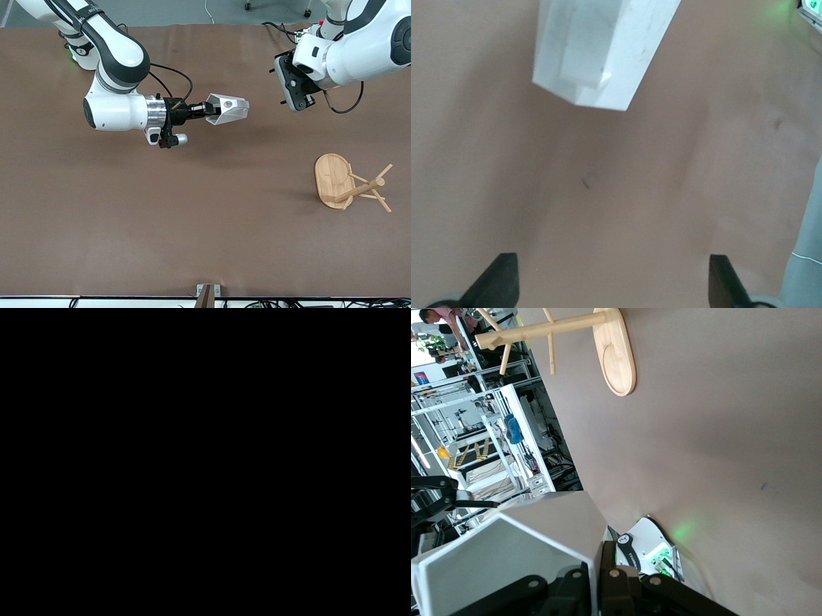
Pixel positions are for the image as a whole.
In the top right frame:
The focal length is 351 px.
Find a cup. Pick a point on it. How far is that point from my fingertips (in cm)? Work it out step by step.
Where the fingertips would meet: pixel (613, 277), depth: about 16.4 cm
Cup: pixel (615, 12), depth: about 18.9 cm
Forward = object depth - fingertip depth = 18.9 - 16.4 = 2.5 cm
Right of the fingertips: about 0.0 cm
Down from the fingertips: about -13.5 cm
Straight-line distance = sqrt(forward^2 + right^2 + down^2) = sqrt(2.5^2 + 0.0^2 + (-13.5)^2) = 13.7 cm
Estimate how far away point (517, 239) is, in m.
0.509
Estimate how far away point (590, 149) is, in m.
0.564
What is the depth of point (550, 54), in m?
0.208
